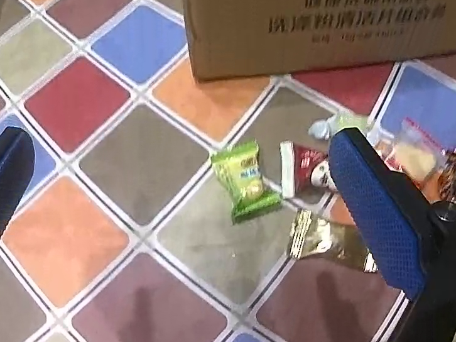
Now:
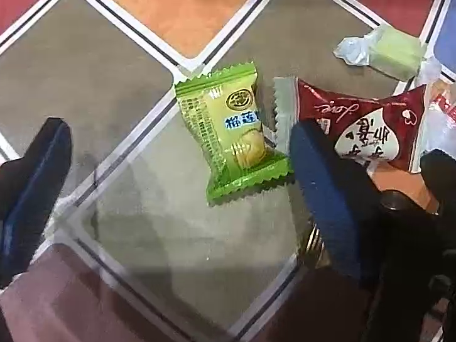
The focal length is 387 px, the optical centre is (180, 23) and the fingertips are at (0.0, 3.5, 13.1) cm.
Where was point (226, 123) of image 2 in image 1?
[240, 176]
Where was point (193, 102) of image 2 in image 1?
[221, 166]
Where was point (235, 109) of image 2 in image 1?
[246, 167]
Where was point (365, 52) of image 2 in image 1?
[326, 130]
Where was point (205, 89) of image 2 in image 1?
[228, 158]
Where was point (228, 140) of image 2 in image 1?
[242, 185]
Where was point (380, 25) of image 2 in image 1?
[339, 111]
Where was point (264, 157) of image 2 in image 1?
[263, 194]
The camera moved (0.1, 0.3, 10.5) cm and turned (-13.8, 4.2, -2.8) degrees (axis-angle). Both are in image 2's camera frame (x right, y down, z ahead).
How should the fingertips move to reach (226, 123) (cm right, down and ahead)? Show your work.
In image 1: (240, 176)
Lens distortion: too large to triangulate
Depth ~ 12.8 cm
Right of the camera = (x - centre x) * depth / focal length = (226 - 180) * 12.8 / 387 = 1.5 cm
Down from the camera = (y - centre y) * depth / focal length = (123 - 23) * 12.8 / 387 = 3.3 cm
From the fingertips = (right, down, depth) - fingertips = (1.5, 3.3, 12.8) - (0.0, 3.5, 13.1) = (1.5, -0.2, -0.3) cm
Between the fingers? yes
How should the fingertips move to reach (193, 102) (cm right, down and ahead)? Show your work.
In image 1: (221, 166)
Lens distortion: too large to triangulate
Depth ~ 13.6 cm
Right of the camera = (x - centre x) * depth / focal length = (193 - 180) * 13.6 / 387 = 0.5 cm
Down from the camera = (y - centre y) * depth / focal length = (102 - 23) * 13.6 / 387 = 2.8 cm
From the fingertips = (right, down, depth) - fingertips = (0.5, 2.8, 13.6) - (0.0, 3.5, 13.1) = (0.5, -0.7, 0.5) cm
Between the fingers? maybe
